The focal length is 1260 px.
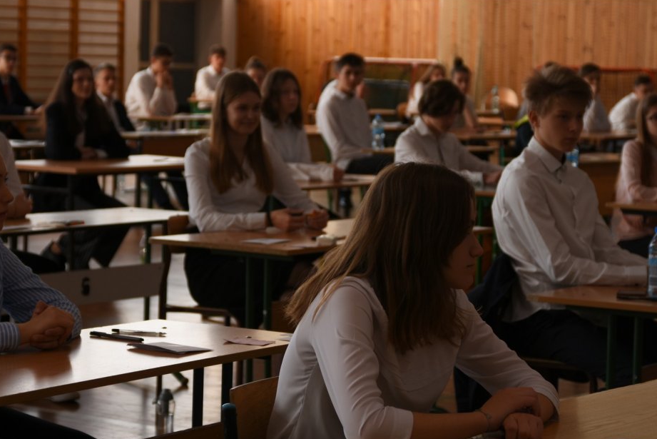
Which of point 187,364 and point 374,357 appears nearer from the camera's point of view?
point 374,357

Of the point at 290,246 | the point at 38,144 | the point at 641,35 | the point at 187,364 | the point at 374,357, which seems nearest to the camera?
the point at 374,357

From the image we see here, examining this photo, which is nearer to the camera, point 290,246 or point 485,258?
point 290,246

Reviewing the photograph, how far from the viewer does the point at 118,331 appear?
2981mm

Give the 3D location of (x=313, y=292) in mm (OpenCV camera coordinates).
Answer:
(-27, 133, 2306)

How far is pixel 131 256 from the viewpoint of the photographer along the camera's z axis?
849cm

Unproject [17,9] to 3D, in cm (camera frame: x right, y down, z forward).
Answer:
(-402, -271, 1611)

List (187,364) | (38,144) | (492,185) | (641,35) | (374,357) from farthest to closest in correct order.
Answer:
(641,35) → (38,144) → (492,185) → (187,364) → (374,357)

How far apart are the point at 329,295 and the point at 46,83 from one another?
49.4 ft

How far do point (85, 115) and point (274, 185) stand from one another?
9.22ft

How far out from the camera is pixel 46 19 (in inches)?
646

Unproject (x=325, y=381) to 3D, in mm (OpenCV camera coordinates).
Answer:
(-5, 282, 2203)

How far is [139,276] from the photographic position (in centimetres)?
500

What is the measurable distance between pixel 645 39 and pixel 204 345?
1404 centimetres

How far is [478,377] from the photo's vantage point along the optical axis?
2478 mm

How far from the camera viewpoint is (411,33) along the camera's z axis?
17.9 m

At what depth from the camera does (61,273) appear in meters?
4.75

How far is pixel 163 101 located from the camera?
13.3m

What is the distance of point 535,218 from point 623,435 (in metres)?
1.75

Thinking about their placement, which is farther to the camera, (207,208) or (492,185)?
(492,185)

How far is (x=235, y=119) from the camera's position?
16.9 feet

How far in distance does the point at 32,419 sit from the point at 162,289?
6.80 ft

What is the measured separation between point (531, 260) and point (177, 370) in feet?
5.24
